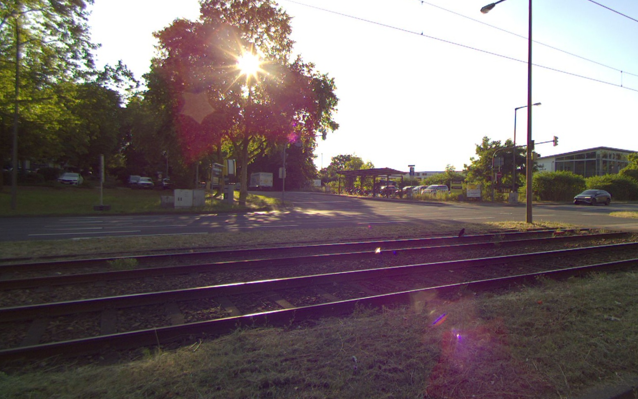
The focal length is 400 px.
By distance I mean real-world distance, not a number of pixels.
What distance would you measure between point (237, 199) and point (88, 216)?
15.4 meters

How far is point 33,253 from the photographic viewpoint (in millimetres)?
8504

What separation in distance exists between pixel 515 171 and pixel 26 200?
46.5 m

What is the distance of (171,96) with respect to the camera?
36.0 metres

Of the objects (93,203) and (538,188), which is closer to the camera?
(93,203)

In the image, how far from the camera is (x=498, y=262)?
331 inches

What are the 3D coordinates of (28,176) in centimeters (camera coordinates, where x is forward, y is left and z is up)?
(4307, 2959, 228)

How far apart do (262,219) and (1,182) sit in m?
27.4

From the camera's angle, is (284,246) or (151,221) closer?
(284,246)

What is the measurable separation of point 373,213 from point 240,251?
14084 millimetres

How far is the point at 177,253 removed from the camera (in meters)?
8.88

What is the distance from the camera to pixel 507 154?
144 ft

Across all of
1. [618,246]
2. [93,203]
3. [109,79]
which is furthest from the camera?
[109,79]

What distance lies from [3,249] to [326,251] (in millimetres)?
6597

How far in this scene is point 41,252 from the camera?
338 inches

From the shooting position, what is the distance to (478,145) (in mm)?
47696

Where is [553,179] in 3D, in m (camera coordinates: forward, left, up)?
(48.98, -29.33, 2.43)

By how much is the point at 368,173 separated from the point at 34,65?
128 feet

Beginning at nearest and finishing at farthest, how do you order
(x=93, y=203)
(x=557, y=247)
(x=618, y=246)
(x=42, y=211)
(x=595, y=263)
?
(x=595, y=263) → (x=557, y=247) → (x=618, y=246) → (x=42, y=211) → (x=93, y=203)

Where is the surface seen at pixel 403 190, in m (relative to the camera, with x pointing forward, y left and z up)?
(53.77, -11.32, 1.15)

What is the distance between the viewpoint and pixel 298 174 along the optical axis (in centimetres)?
7605

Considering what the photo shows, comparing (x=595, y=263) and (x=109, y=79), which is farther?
(x=109, y=79)

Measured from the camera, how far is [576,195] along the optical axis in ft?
140
